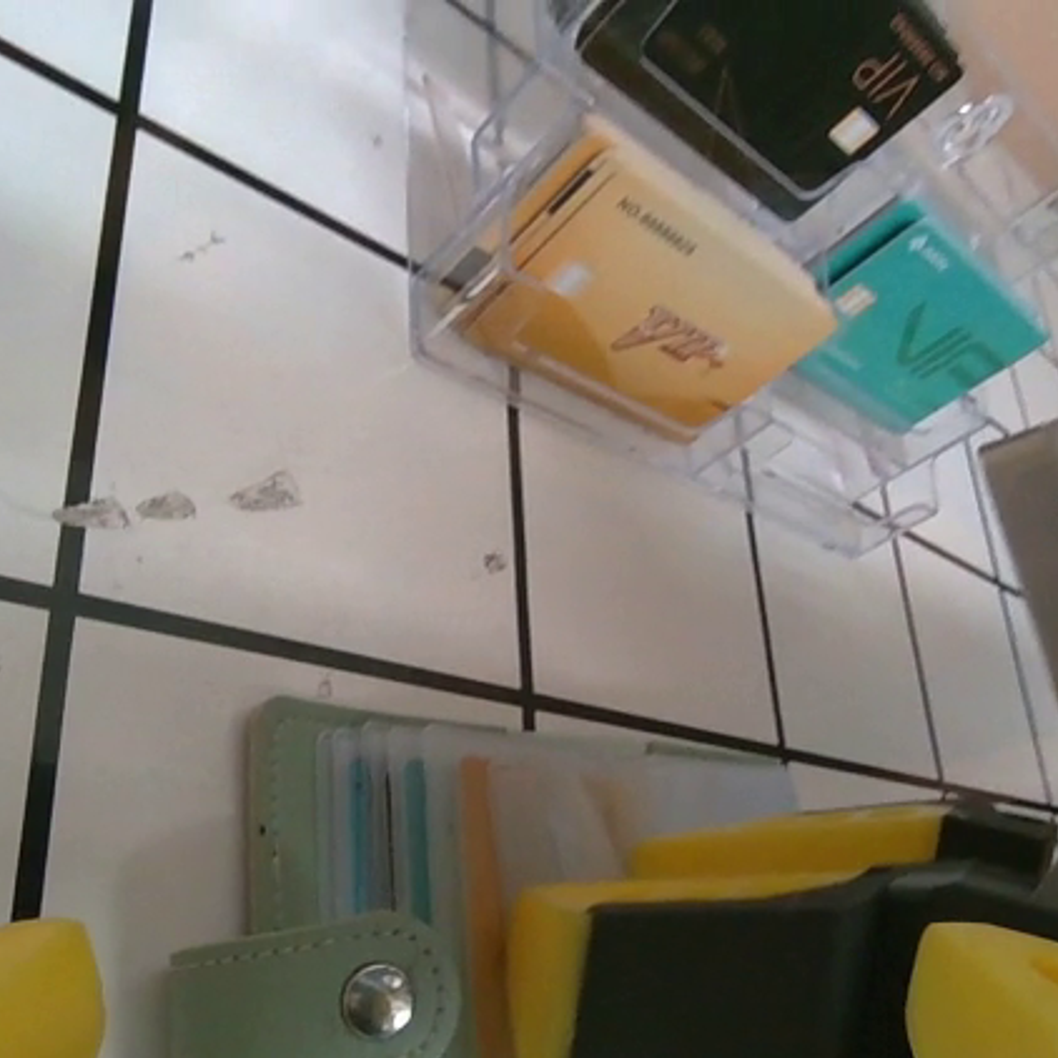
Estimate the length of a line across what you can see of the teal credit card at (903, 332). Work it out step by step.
True size: about 5.4 cm
Edge pixels: (838, 398), (978, 258)
Apparent size = sqrt((978 - 838)^2 + (398 - 258)^2) = 198 px
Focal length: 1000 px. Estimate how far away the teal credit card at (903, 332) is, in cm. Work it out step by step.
Depth = focal length * true size / apparent size = 1000 * 5.4 / 198 = 27.3 cm
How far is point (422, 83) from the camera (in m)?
0.256
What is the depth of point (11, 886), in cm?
13.7
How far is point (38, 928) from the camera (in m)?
0.086
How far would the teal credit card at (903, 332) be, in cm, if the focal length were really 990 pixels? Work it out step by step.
Depth = focal length * true size / apparent size = 990 * 5.4 / 198 = 27.0 cm
